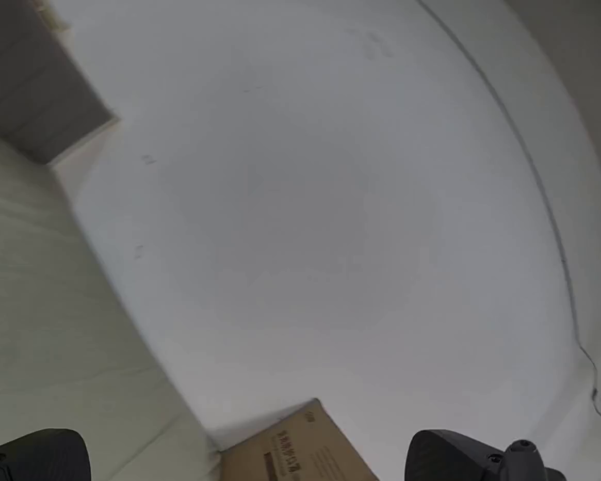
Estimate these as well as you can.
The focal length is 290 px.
Find the distance between the spot at (428, 108) and the camera. (Unit: metres)
Answer:
Roughly 1.492 m.
Depth reading at the spot at (221, 445)? (Unit: metres)
Answer:
Close to 1.015 m.
What depth does the camera see the spot at (213, 439) at? (Unit: metres)
Answer:
0.984 m, roughly.
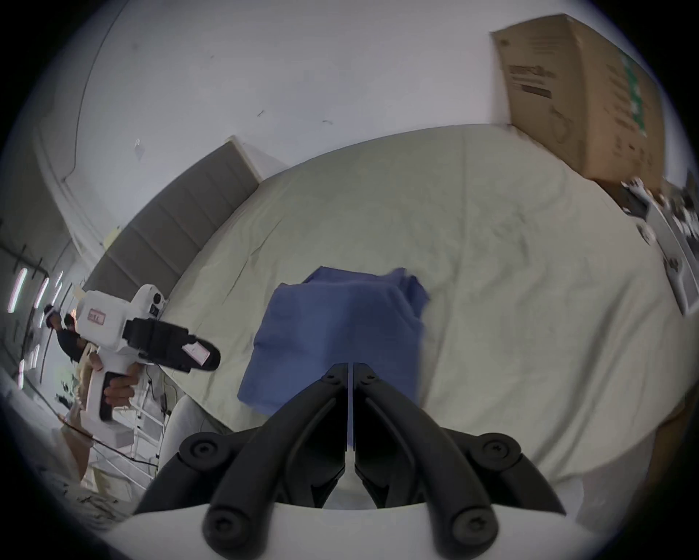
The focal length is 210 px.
Find the distance between the spot at (245, 181) and the camera. (Unit: metres)
Answer:
Roughly 1.068 m.
Depth reading at the spot at (406, 342)? (Unit: metres)
Answer:
Close to 0.210 m.
What depth does the camera see the spot at (356, 104) at? (Unit: metres)
Answer:
0.770 m, roughly.
